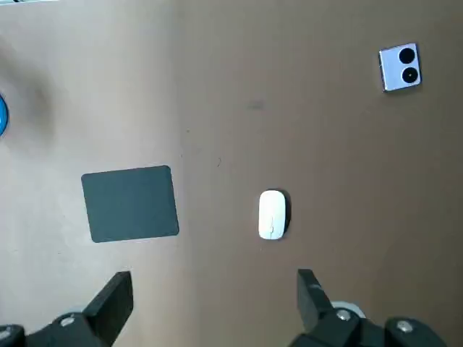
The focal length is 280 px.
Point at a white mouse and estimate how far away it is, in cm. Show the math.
Location: (272, 202)
Endpoints: (271, 239), (273, 190)
Size in pixels = sqrt((273 - 271)^2 + (239 - 190)^2) = 49 px
Real size: about 10.9 cm
Distance = focal length * real size / size in pixels = 280 * 10.9 / 49 = 62.3 cm
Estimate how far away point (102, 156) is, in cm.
63.0
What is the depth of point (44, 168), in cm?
63.6
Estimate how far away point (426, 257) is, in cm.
63.3
